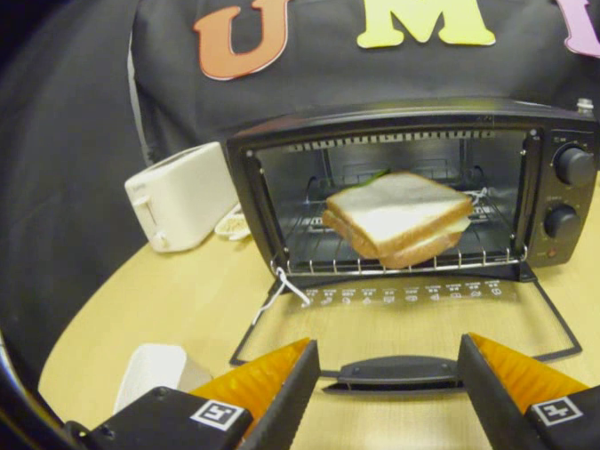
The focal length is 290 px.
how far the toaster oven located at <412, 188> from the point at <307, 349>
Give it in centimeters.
They're about 18.6 centimeters apart.

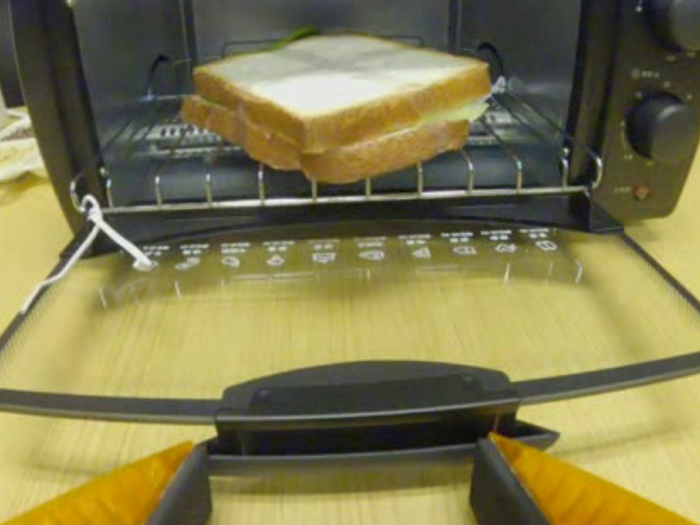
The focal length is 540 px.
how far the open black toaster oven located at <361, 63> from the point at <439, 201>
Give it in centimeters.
They're about 8.3 centimeters apart.

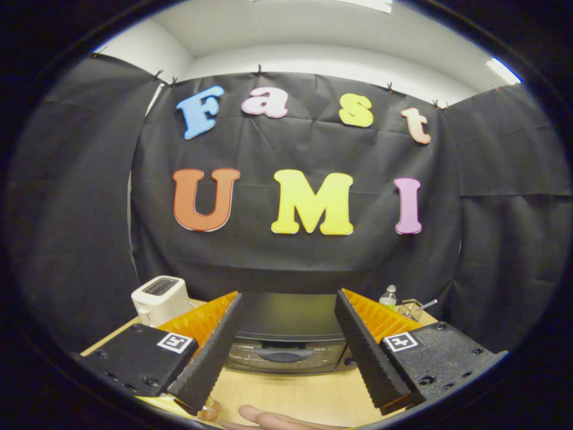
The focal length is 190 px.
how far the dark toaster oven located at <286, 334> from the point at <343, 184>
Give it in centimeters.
They're about 69.3 centimeters apart.

